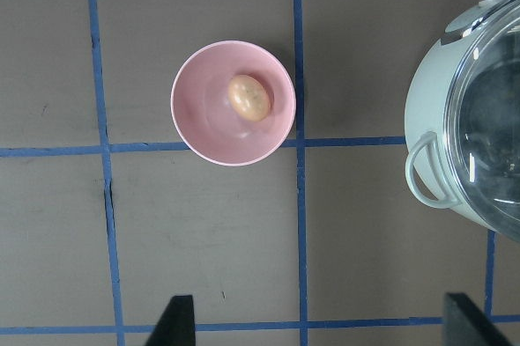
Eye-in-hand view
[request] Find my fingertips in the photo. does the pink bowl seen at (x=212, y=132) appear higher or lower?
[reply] Higher.
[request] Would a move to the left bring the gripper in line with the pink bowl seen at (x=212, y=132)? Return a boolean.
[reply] True
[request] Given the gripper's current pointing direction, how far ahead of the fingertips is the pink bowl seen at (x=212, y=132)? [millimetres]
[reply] Around 325 mm.
